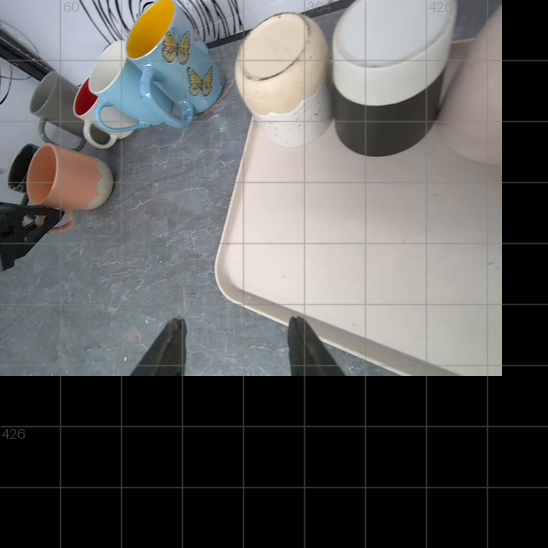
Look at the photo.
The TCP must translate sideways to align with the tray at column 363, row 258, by 116 mm right.
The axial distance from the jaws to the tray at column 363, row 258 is 102 mm.
